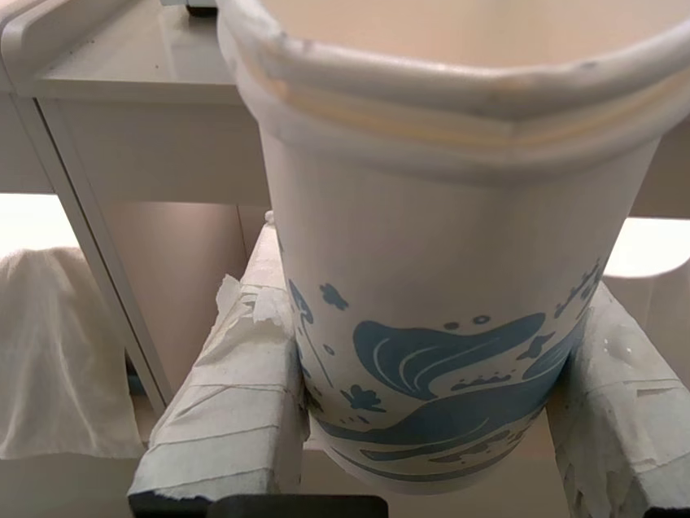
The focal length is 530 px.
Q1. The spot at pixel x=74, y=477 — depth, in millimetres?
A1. Somewhere near 777 millimetres.

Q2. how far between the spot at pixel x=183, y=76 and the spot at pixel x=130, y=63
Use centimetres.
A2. Roughly 4.5 centimetres.

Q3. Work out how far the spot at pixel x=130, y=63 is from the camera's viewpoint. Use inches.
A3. Close to 15.0 inches.

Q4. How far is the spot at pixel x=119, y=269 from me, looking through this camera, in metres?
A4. 0.500 metres from the camera.

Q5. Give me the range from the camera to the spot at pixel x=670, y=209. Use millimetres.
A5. It's 397 millimetres away.

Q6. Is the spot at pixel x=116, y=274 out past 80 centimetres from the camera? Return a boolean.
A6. False

